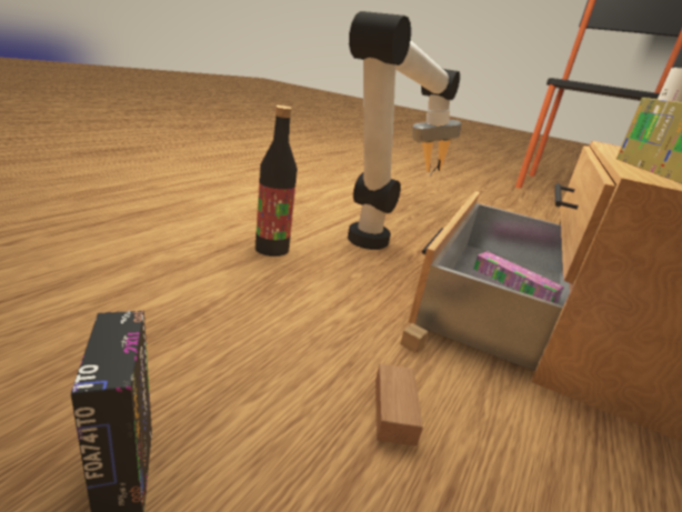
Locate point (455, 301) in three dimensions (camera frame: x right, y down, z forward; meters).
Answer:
(0.183, 0.072, 0.655)

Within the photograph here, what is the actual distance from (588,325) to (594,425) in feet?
0.447

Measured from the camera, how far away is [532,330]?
615 mm

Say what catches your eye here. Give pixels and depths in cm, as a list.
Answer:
- cube (413,338): 64.1 cm
- box (114,415): 30.8 cm
- block (398,405): 49.8 cm

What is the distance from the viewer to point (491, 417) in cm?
54.8

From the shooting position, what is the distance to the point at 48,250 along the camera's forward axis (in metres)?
0.767

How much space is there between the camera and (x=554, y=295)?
0.815 metres

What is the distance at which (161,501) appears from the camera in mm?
389

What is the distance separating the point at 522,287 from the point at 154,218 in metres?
0.839

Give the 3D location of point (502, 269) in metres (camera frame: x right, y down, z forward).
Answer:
(0.348, 0.028, 0.884)

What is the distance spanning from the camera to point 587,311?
55.6 cm

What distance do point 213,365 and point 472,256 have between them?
68.6 cm

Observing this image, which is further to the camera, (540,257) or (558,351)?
(540,257)

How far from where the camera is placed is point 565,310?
0.568 meters

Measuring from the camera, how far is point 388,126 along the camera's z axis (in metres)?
0.833

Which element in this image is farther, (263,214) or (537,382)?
(263,214)

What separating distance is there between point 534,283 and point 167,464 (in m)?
0.725

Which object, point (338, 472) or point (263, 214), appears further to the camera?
point (263, 214)
